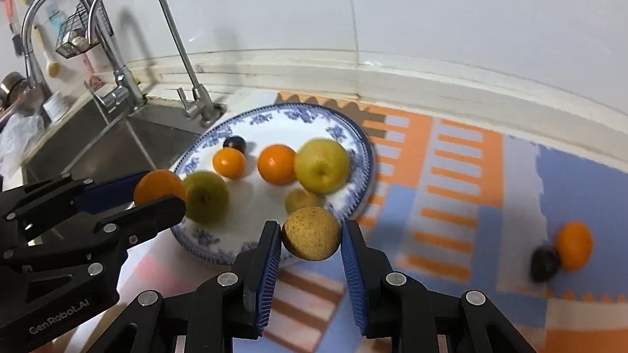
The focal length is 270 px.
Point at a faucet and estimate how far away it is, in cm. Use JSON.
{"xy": [202, 106], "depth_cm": 38.4}
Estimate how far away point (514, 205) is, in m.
0.19
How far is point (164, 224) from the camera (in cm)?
13.0
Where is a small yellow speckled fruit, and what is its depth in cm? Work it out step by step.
Location: (310, 230)
Edge pixels: (311, 207), (311, 260)
Size in the image = 260 - 207 = 53 px
Real size: about 2.4 cm
Depth = focal length * real size / size in the image = 270 * 2.4 / 53 = 12.2 cm
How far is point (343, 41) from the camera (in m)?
0.32
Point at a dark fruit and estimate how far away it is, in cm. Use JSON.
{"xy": [237, 141], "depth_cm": 29.0}
